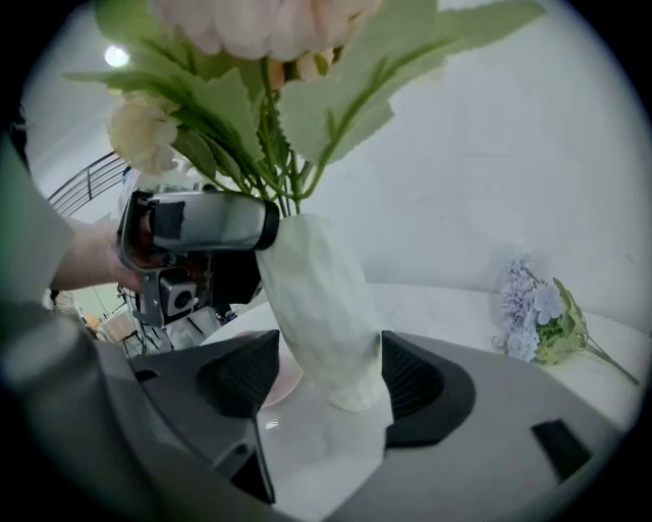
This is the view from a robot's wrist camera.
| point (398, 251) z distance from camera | 35.9cm |
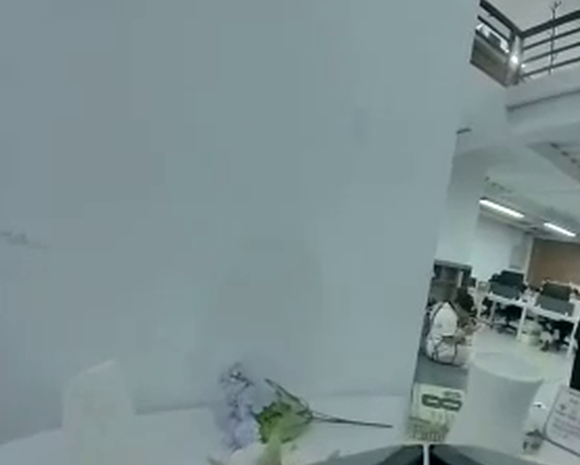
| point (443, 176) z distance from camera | 67.0cm |
